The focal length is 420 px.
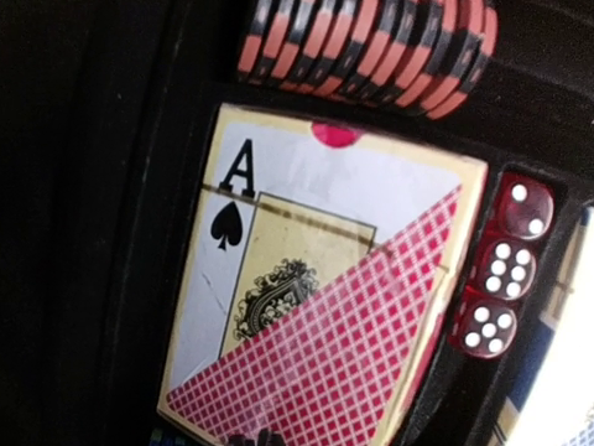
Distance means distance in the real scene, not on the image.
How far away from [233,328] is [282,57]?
0.067 m

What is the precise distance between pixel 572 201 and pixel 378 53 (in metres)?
0.061

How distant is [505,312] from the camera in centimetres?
9.9

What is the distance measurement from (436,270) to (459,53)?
46mm

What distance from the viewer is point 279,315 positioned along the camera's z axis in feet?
0.331

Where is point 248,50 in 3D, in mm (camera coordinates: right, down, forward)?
(-10, -38, 88)

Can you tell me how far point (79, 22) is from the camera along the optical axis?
3.53 inches

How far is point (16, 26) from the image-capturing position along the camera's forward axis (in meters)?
0.078

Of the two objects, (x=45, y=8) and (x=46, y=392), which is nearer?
(x=45, y=8)

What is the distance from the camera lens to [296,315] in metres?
0.100

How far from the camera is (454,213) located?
0.294 ft

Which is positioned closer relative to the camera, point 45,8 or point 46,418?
point 45,8

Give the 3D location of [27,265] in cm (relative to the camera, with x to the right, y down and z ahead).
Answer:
(-7.1, 1.1, 9.5)

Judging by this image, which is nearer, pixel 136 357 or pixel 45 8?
pixel 45 8

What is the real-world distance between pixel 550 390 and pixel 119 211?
12.2 centimetres

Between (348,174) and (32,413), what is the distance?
0.380 ft

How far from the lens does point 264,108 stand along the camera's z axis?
0.101 metres

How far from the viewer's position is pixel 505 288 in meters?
0.099

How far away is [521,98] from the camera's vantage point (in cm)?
10.7

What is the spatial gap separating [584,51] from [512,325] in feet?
0.258

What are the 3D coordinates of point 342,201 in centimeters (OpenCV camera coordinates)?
(1.0, -0.5, 9.7)
